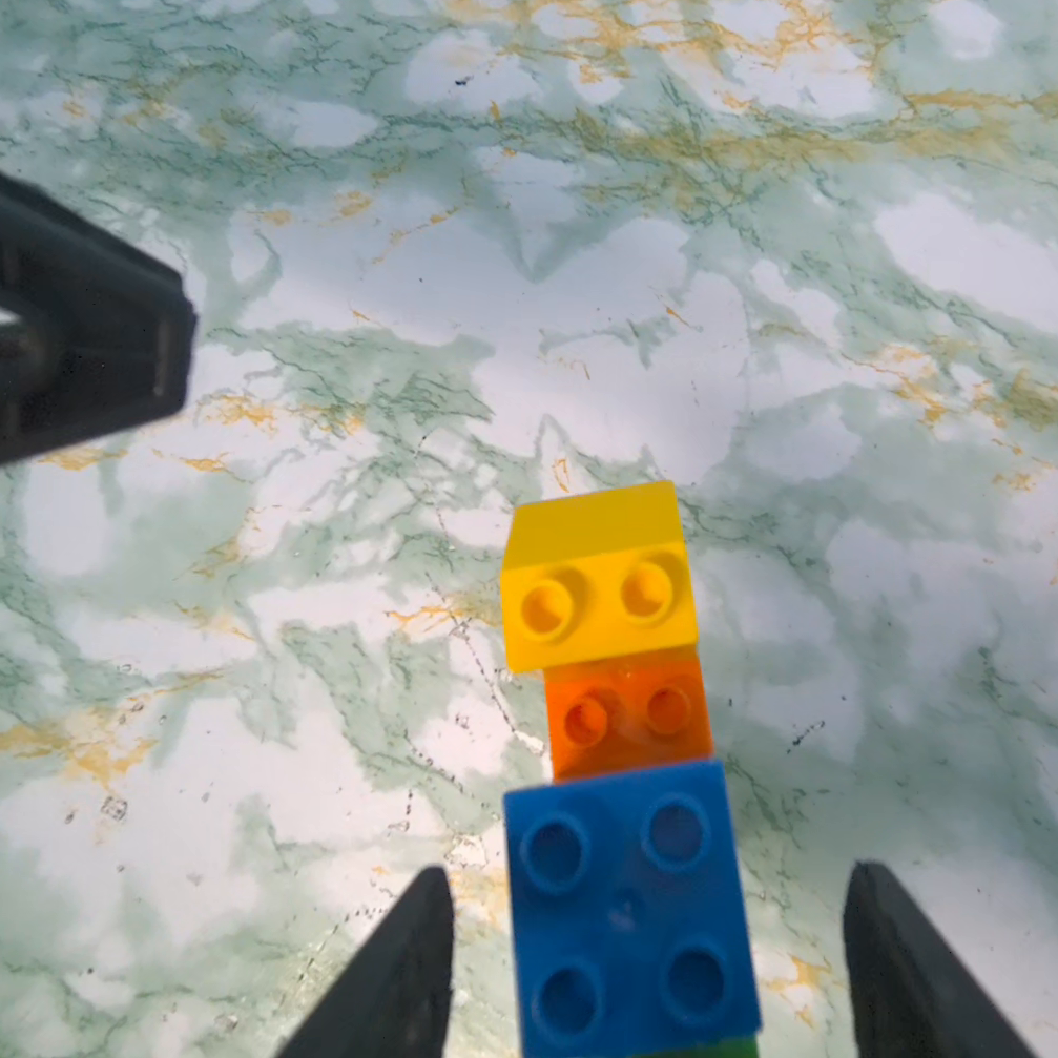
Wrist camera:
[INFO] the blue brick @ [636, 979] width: 0.03 m
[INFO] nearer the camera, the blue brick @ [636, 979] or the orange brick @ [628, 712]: the blue brick
